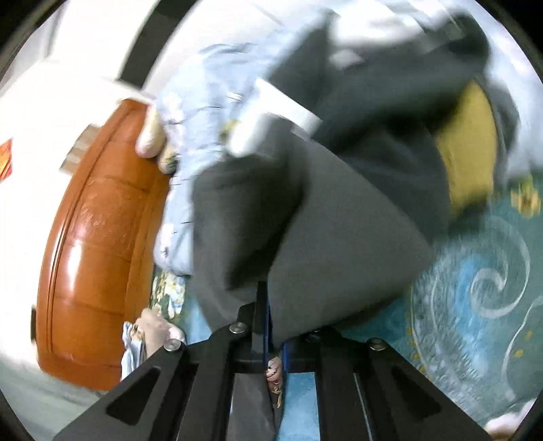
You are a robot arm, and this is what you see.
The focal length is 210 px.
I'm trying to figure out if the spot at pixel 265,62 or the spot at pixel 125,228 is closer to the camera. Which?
The spot at pixel 265,62.
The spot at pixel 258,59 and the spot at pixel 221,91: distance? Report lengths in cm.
~26.0 cm.
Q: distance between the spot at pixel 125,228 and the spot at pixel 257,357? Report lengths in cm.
~103.5 cm.
